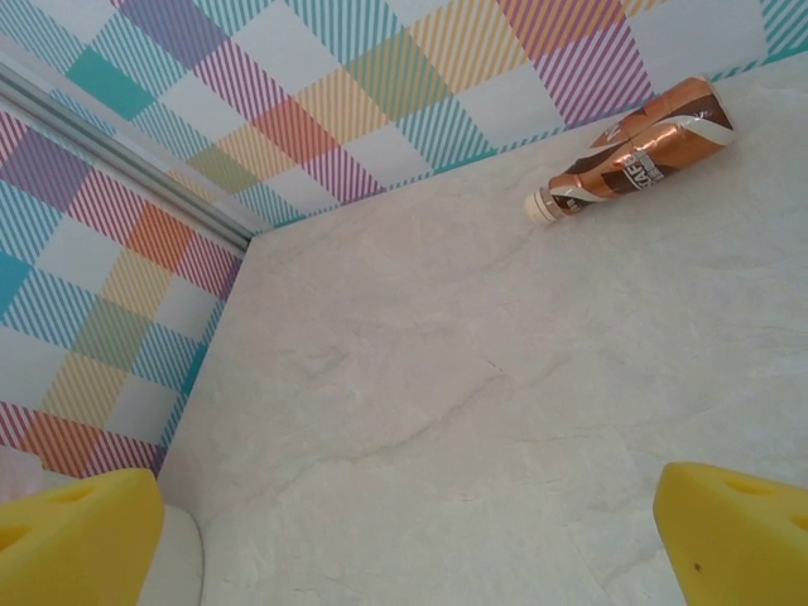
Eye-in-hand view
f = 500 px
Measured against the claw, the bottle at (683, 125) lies right.
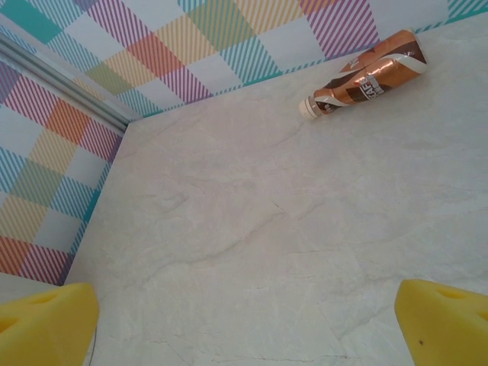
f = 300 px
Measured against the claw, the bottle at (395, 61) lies right.
